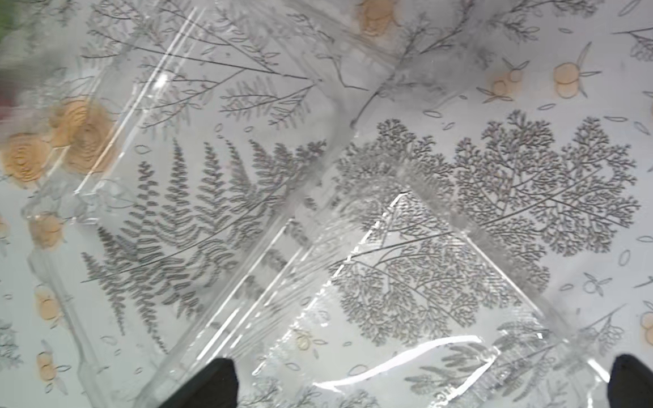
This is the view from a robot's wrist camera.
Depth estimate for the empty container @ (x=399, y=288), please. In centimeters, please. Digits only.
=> 19.4
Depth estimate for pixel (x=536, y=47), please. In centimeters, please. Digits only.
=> 15.0
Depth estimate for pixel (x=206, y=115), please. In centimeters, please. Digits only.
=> 21.6
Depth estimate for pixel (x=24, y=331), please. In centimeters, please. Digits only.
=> 28.4
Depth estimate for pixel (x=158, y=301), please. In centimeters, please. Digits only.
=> 24.7
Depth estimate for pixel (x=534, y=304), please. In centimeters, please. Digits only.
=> 17.1
